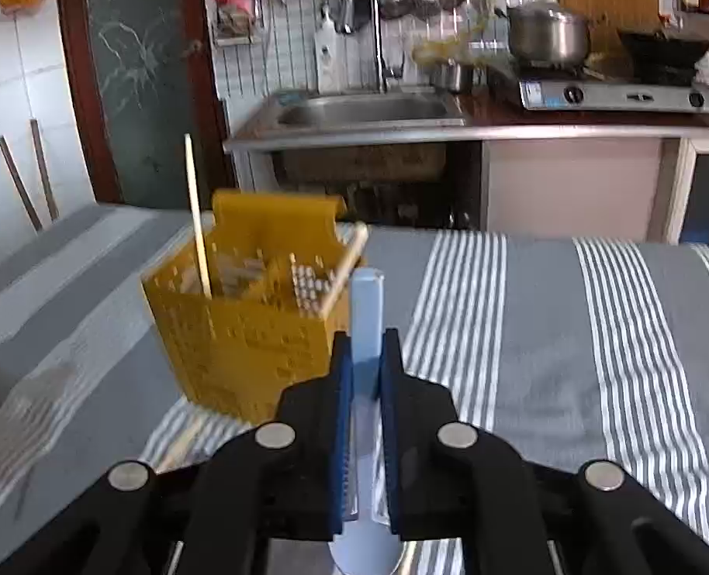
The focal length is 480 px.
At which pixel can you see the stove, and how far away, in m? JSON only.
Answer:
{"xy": [617, 91], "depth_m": 1.020}

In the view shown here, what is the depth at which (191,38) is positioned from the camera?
56.03 inches

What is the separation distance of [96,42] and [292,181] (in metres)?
1.038

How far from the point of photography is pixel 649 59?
1.082m

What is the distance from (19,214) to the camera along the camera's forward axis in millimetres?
1545

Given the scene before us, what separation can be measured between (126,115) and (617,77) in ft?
5.623

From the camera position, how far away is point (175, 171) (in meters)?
1.726

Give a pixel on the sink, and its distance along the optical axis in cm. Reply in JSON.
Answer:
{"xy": [361, 110], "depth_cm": 121.4}

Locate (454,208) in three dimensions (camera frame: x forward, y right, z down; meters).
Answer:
(1.419, 0.306, -0.236)

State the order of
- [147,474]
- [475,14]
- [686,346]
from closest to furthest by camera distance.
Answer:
[147,474]
[686,346]
[475,14]

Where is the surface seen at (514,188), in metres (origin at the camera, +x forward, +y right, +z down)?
(1.138, 0.405, -0.242)

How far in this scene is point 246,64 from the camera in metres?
1.478

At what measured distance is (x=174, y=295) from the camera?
0.319 metres

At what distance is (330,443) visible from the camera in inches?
3.38

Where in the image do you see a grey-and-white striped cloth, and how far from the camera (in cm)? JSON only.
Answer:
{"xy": [594, 331], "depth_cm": 42.1}

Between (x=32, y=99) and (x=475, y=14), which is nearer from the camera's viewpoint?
(x=475, y=14)

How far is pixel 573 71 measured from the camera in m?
1.120

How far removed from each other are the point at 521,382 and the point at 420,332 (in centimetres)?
11.1

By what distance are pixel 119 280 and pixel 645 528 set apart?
603 millimetres

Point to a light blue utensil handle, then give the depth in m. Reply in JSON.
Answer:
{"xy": [367, 323], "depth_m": 0.115}

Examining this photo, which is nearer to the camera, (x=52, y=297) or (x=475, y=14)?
(x=52, y=297)
